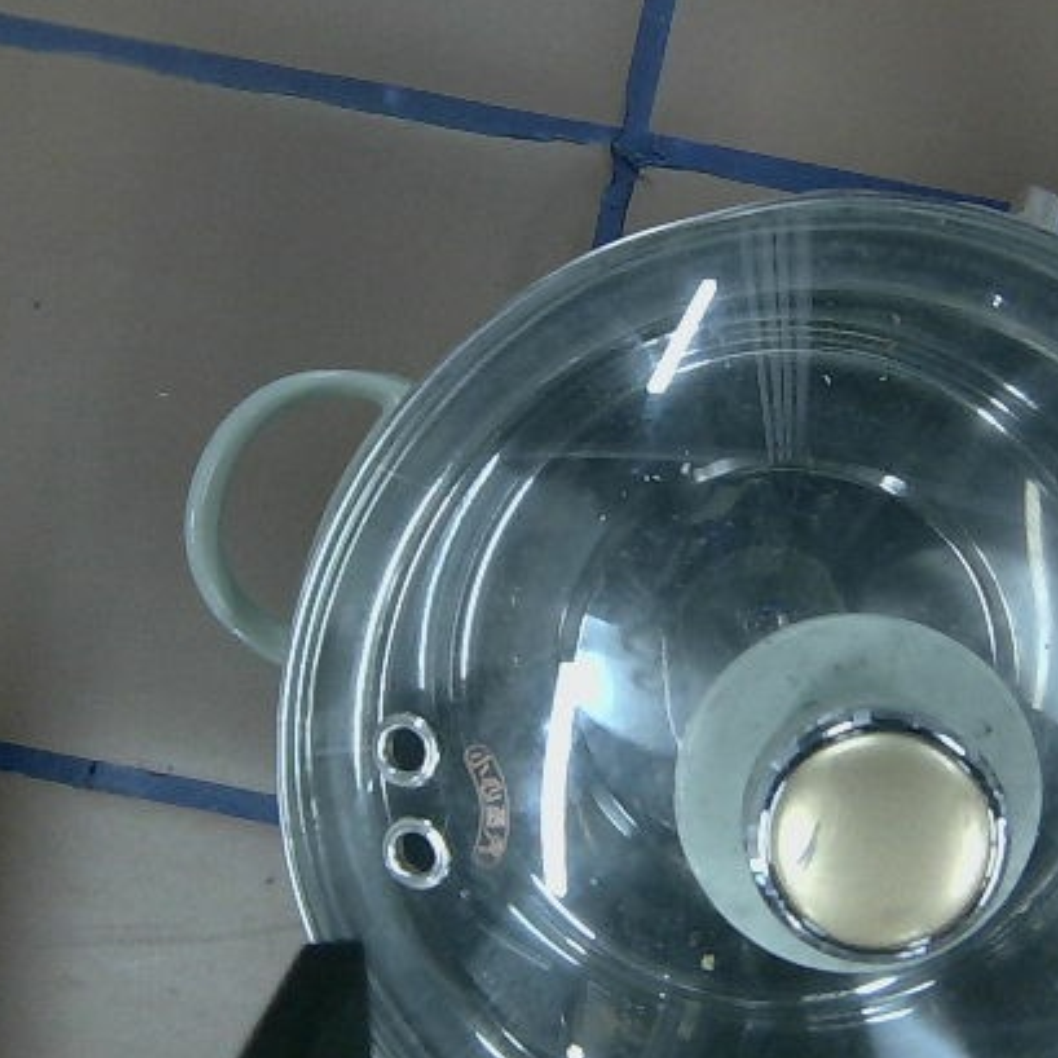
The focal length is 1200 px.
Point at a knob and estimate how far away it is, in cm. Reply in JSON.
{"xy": [880, 829], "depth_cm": 20.2}
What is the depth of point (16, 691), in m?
0.405
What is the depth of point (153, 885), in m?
0.407
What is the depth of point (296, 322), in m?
0.394
